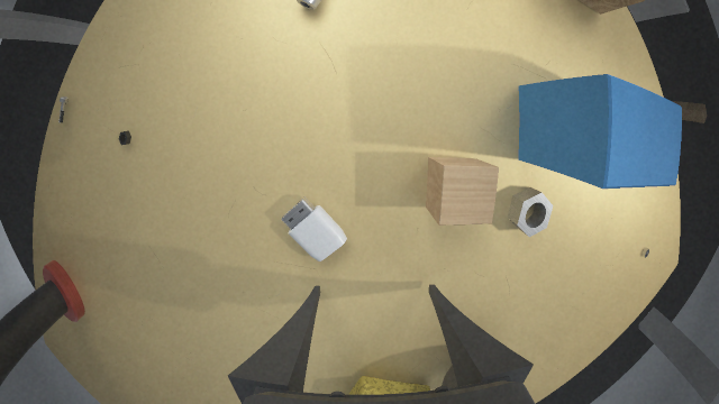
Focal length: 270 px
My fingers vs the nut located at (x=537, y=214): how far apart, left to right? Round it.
11cm right

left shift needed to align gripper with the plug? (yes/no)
Yes

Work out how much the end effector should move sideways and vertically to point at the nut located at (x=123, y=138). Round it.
18cm left, 11cm up

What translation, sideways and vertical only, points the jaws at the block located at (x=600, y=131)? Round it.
9cm right, 10cm up

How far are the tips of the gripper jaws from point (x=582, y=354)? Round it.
30cm

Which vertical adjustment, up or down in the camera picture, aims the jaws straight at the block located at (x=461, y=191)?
Up

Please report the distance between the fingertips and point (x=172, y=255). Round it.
15cm

